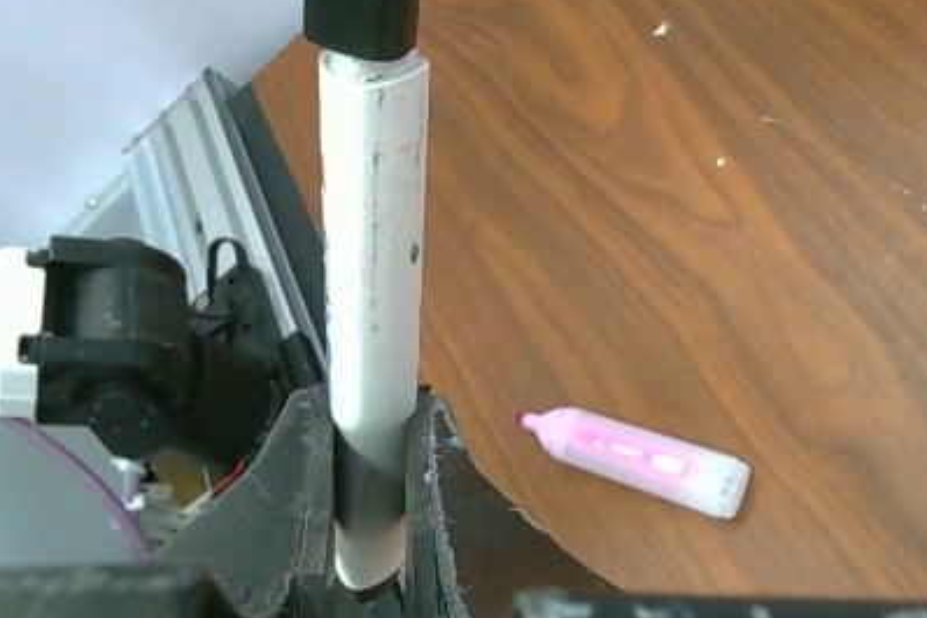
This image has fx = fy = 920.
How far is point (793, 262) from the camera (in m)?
0.369
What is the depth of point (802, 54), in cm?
40.1
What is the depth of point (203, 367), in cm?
45.5
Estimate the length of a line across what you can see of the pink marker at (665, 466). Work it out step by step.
Physical size ≈ 10.0 cm
Edges: (519, 418), (745, 493)
Size in the image = sqrt((745 - 519)^2 + (493 - 418)^2) = 238 px
